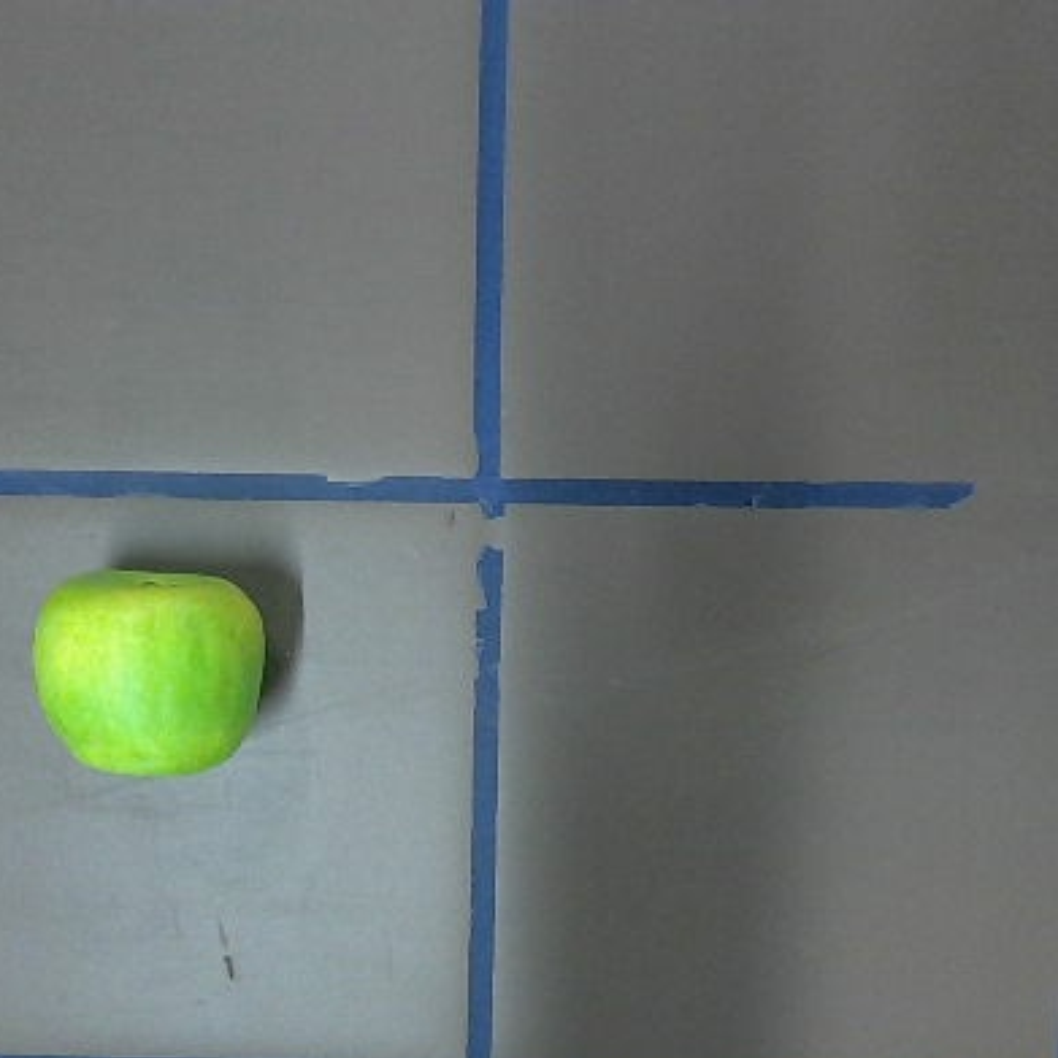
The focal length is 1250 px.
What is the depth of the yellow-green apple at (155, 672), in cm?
42.9
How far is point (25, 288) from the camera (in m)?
0.479
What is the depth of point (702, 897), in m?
0.504
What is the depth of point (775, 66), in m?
0.464
